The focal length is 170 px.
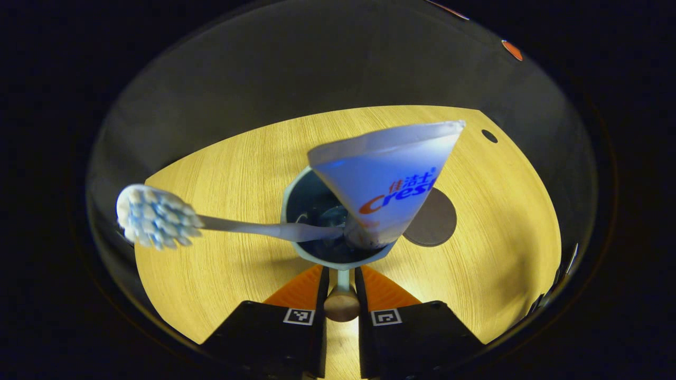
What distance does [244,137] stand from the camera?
0.304 meters

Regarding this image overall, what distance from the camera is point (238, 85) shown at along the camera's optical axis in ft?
0.655

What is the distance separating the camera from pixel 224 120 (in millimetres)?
260

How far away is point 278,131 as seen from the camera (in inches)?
11.98

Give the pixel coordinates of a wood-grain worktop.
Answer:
(222, 264)

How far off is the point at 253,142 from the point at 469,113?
56.7 cm

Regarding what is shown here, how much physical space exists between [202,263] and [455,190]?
1.422ft

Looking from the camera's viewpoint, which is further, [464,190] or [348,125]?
[348,125]

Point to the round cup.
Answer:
[338, 221]

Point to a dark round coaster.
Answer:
(434, 219)

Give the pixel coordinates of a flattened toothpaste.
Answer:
[388,177]

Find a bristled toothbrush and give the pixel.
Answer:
[158,217]

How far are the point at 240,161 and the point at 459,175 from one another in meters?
0.400

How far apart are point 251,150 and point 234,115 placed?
0.097 meters

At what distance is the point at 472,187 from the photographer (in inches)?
8.99

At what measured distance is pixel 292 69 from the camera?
20.5 centimetres

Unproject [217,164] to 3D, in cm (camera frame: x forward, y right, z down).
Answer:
(27.4, -24.2, -6.7)

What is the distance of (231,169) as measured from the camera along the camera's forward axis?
0.265 metres

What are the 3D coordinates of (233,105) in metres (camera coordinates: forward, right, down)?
(0.236, -0.201, -0.194)

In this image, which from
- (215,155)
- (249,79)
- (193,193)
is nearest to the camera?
(249,79)

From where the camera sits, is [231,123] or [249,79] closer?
[249,79]

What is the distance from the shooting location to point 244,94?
0.224 meters
